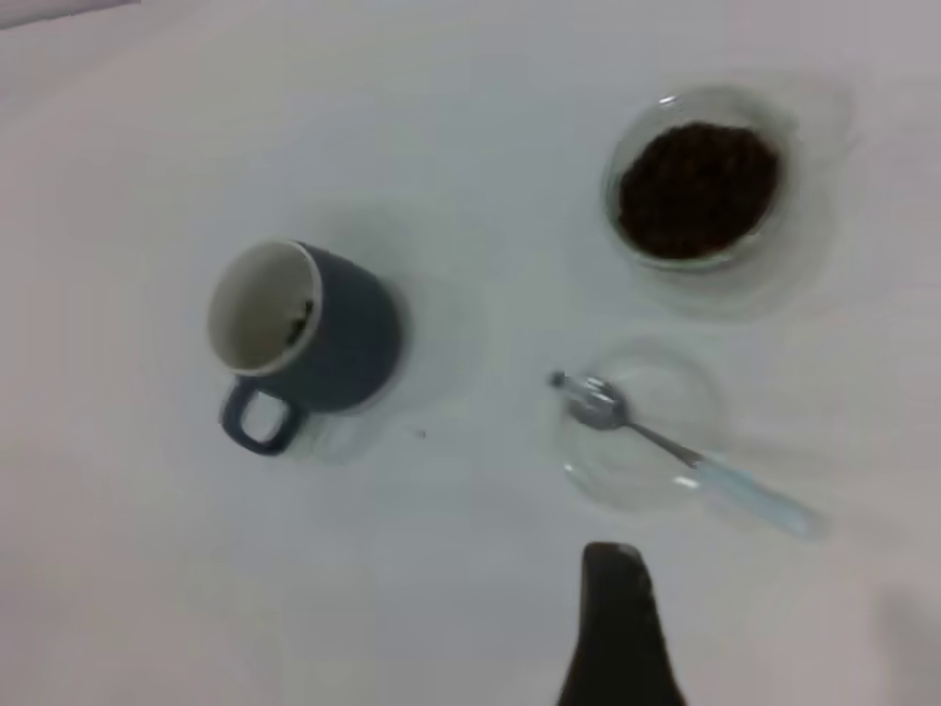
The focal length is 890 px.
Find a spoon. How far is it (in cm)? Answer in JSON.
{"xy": [596, 403], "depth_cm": 47.5}
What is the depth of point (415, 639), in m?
0.491
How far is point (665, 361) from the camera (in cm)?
46.4
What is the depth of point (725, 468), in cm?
44.0
